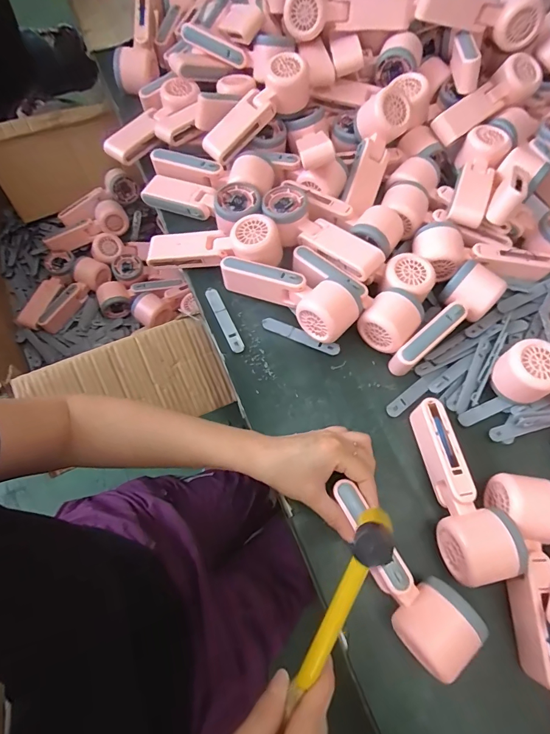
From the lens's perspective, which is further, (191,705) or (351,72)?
(351,72)

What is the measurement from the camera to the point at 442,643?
1.026ft

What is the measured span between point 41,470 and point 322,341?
31.4 centimetres

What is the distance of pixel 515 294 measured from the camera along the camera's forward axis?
0.477 m

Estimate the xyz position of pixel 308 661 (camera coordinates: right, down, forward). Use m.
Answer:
(0.023, 0.204, 0.269)

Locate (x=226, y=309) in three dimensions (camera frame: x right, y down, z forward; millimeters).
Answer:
(-59, -70, 473)

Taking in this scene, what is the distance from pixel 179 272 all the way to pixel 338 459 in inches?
22.00

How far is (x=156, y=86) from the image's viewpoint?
566 millimetres

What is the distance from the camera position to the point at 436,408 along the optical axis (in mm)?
400

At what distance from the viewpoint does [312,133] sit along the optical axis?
0.524 metres

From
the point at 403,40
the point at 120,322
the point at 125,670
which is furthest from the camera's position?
the point at 120,322

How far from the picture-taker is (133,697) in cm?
36.7

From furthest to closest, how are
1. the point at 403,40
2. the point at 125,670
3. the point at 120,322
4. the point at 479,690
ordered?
the point at 120,322 → the point at 403,40 → the point at 125,670 → the point at 479,690

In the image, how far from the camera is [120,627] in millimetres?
403

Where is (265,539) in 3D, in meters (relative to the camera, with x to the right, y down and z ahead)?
(-0.014, 0.262, 0.591)

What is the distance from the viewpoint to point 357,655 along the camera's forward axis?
34.3 cm

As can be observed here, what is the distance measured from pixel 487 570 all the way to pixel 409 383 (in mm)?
193

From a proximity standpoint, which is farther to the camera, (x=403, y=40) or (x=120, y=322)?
(x=120, y=322)

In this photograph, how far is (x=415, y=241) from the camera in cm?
48.9

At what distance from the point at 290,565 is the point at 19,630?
12.84 inches

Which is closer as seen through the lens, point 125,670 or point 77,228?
point 125,670

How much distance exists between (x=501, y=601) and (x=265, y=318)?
375mm

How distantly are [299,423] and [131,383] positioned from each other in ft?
0.796
